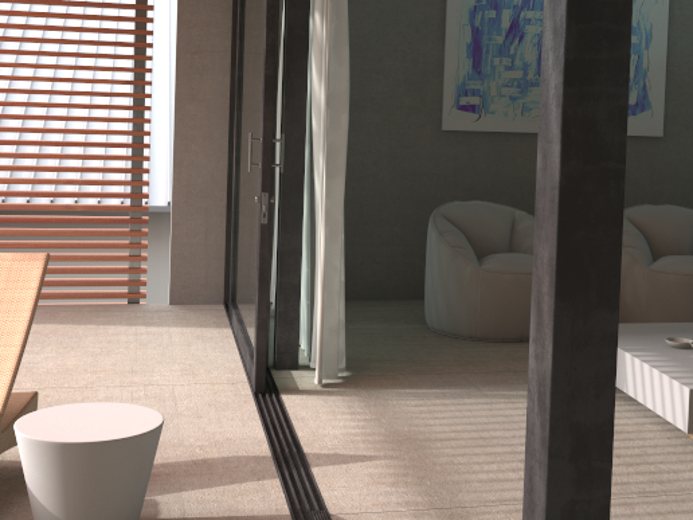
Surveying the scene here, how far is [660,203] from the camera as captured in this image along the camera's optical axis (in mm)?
8840

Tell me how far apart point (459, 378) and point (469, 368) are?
23 cm

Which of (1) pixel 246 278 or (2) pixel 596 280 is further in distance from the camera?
(1) pixel 246 278

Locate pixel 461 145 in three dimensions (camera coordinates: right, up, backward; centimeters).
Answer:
(83, 82, -853)

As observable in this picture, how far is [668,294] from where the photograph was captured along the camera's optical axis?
24.0 feet

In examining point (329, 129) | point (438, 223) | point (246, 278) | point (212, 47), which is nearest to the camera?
point (329, 129)

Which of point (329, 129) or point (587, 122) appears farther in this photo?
point (329, 129)

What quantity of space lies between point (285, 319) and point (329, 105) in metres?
1.19

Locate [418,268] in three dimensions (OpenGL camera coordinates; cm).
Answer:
(52, -6, -861)

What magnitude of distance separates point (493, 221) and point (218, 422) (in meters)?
2.84

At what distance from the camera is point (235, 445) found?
522 centimetres

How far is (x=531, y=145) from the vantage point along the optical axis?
8612 mm

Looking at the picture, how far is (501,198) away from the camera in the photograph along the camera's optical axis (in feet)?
28.3

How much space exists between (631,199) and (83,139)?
5686mm

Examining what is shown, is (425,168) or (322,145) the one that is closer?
(322,145)

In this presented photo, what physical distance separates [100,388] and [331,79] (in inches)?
75.0

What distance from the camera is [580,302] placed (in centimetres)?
203

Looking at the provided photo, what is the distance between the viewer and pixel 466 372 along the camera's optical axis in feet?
21.2

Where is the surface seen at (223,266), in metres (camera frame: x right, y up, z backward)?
(-0.84, -0.04, -8.39)

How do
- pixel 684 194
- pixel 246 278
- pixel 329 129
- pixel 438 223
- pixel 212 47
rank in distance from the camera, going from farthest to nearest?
pixel 684 194, pixel 212 47, pixel 438 223, pixel 246 278, pixel 329 129

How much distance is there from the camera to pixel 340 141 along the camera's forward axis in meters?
6.04

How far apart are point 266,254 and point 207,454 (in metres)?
1.16

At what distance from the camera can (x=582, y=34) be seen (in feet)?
6.43
